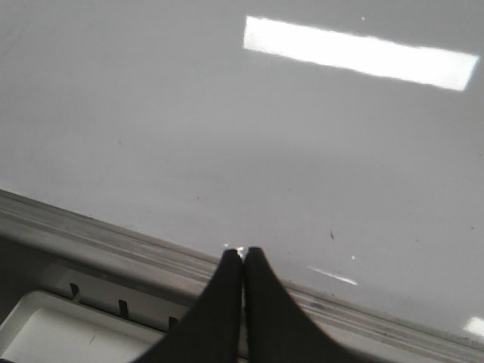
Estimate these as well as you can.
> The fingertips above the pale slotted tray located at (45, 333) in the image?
yes
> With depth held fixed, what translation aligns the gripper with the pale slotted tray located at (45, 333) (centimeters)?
left: 15.5 cm, down: 15.0 cm
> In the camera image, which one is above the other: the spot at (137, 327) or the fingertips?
the fingertips
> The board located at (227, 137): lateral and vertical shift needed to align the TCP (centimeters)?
left: 0.8 cm, up: 2.3 cm
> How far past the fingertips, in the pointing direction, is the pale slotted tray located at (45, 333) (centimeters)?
approximately 13.4 cm
